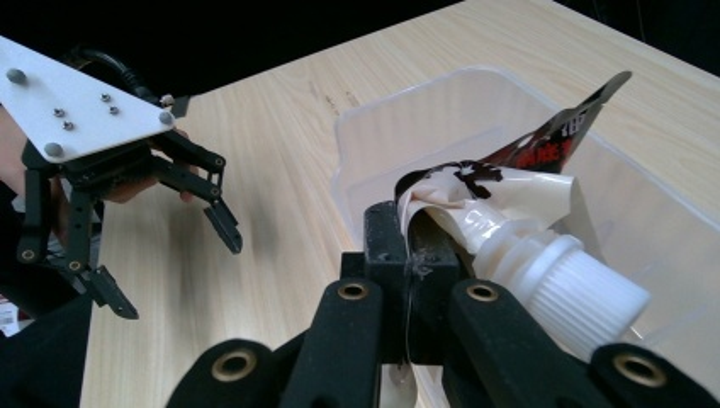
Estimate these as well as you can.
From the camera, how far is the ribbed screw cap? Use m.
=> 0.081 meters
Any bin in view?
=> yes
